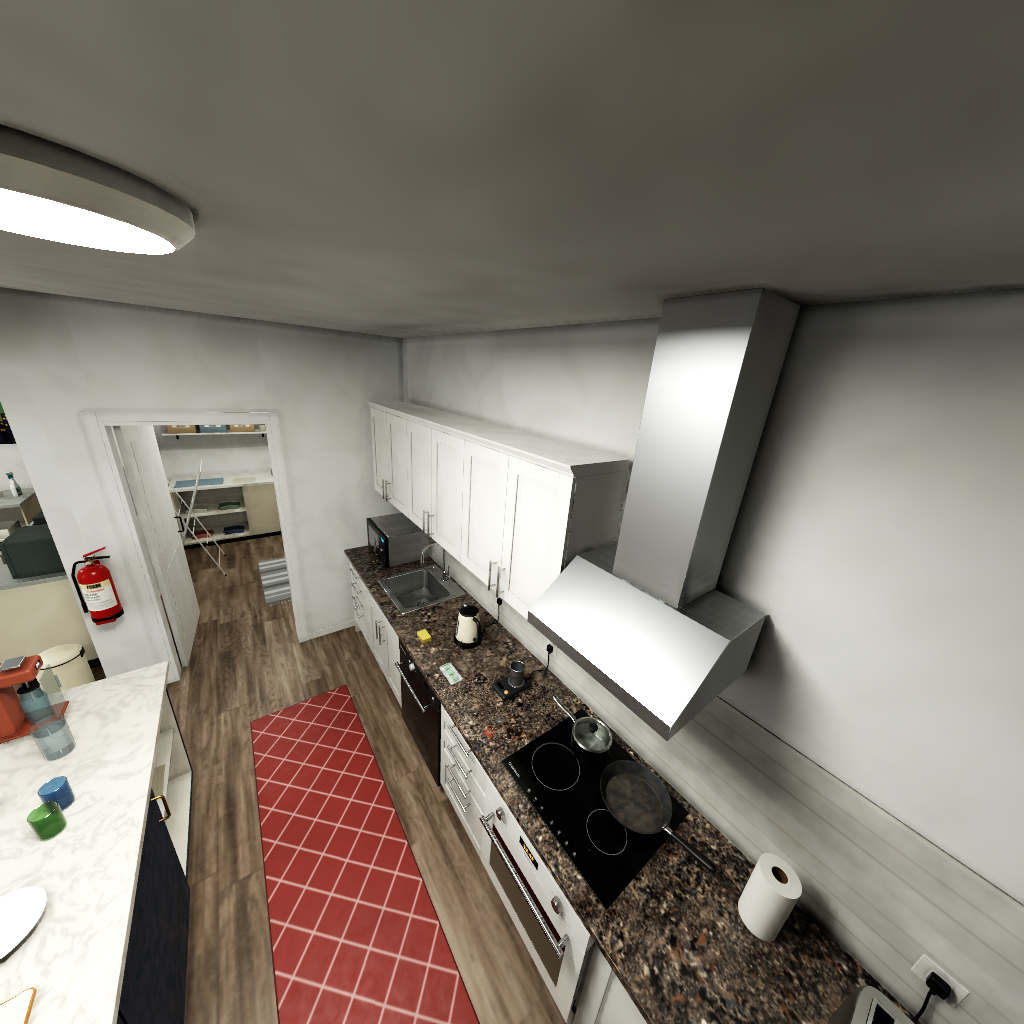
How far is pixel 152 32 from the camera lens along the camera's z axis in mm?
300

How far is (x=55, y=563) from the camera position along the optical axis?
2.772 meters

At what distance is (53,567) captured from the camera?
109.13 inches

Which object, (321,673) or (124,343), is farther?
(321,673)

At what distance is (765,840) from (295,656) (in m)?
3.489

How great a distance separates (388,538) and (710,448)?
2.568 meters

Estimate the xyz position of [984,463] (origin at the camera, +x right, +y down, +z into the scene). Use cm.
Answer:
(102.5, -10.5, 80.4)

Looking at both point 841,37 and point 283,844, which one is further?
point 283,844

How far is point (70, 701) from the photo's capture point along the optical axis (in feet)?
5.737

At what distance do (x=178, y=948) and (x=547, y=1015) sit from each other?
60.27 inches

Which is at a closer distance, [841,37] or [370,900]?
[841,37]

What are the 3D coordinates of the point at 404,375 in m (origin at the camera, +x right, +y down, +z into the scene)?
(-0.946, -1.201, 3.260)

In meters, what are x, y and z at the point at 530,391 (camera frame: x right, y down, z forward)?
(0.098, -0.636, 1.956)

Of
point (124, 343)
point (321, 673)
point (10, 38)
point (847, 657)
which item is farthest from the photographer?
point (321, 673)

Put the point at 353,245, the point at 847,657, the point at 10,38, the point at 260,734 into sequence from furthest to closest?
the point at 260,734, the point at 847,657, the point at 353,245, the point at 10,38

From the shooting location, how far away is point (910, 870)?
1000mm

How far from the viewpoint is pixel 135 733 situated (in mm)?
1627

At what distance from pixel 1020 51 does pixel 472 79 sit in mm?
399

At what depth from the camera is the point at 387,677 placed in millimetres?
2934

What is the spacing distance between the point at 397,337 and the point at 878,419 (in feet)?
10.455

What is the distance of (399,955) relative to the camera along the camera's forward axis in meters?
1.679

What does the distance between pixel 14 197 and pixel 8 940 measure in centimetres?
186.4

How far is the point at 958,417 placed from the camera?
0.823m
